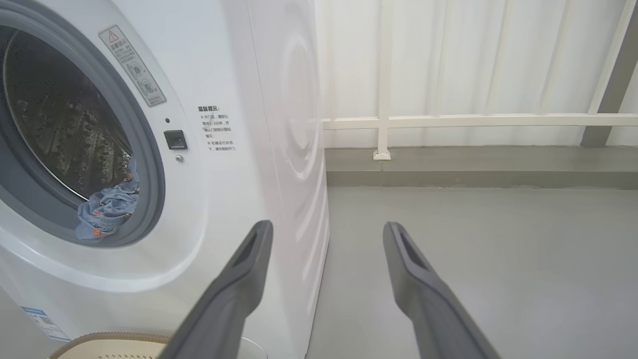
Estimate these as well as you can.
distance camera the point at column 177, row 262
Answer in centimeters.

I'd say 41.4 cm.

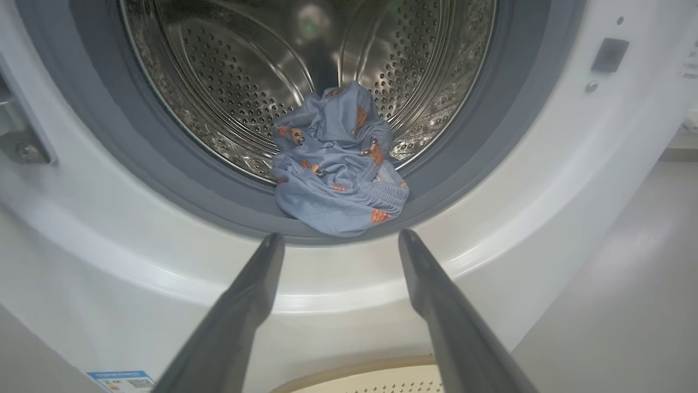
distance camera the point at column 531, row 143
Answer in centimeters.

I'd say 22.0 cm.

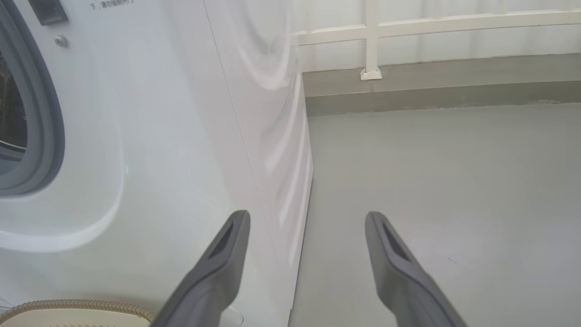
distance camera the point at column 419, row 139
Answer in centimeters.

I'd say 86.5 cm.

